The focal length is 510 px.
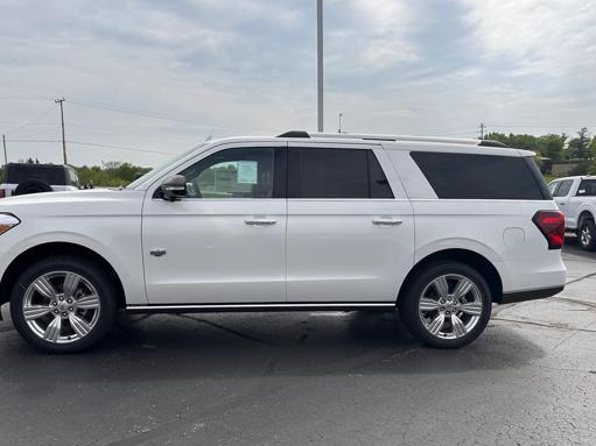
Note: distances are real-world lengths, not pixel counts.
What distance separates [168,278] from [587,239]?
13105mm

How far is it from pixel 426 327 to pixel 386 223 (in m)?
1.09

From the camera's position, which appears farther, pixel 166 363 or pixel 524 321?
pixel 524 321

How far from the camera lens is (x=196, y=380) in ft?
13.1

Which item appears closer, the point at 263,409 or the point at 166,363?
the point at 263,409

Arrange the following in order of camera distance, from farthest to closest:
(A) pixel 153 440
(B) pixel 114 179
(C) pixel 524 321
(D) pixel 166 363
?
(B) pixel 114 179 → (C) pixel 524 321 → (D) pixel 166 363 → (A) pixel 153 440

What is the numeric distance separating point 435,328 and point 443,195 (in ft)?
4.25

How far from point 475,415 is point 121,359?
9.60ft

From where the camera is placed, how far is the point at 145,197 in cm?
456

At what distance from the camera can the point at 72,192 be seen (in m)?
4.74

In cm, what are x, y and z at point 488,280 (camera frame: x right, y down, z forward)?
(191, 58, 522)

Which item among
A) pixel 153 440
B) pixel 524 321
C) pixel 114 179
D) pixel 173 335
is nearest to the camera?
pixel 153 440

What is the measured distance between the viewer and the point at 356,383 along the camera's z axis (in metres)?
4.01

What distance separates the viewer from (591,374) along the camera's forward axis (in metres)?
4.36

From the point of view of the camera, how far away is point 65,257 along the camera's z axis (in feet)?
14.7

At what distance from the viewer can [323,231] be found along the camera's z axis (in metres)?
4.69

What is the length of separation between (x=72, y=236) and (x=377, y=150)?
9.56 ft

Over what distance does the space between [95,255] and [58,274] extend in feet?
1.12

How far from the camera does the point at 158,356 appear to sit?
453 cm

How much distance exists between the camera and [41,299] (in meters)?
4.47

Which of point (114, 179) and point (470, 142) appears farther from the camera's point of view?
point (114, 179)

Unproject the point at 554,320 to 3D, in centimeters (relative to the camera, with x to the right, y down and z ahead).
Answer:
(307, 118, 621)

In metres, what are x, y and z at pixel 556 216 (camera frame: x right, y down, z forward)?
(2.53, -0.06, 5.12)
